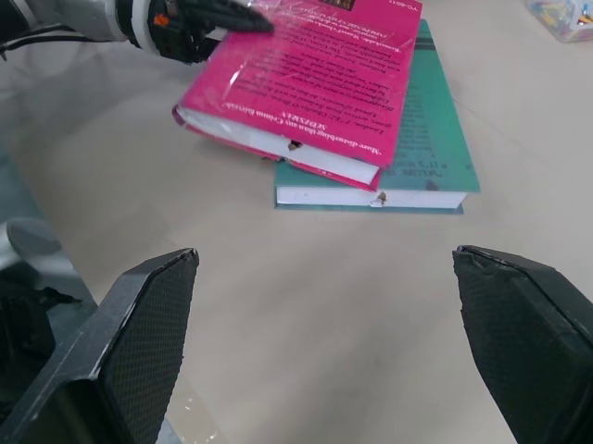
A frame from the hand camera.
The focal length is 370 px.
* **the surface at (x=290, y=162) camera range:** 11.0 in
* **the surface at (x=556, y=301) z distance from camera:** 2.6 in
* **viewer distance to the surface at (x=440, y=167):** 11.3 in
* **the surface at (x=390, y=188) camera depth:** 10.9 in
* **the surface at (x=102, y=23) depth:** 12.2 in
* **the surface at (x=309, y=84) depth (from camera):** 11.2 in
